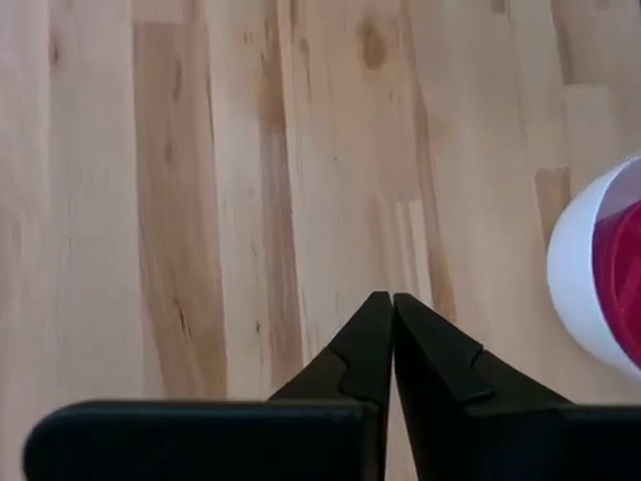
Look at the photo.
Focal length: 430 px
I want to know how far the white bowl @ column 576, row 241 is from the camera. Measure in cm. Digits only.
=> 25.5
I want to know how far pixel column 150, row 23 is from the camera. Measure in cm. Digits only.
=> 27.6
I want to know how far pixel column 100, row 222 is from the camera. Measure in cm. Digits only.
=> 25.3
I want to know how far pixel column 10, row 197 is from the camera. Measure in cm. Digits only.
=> 24.7
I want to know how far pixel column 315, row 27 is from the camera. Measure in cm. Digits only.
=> 29.6
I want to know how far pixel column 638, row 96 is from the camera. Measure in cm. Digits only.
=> 34.2
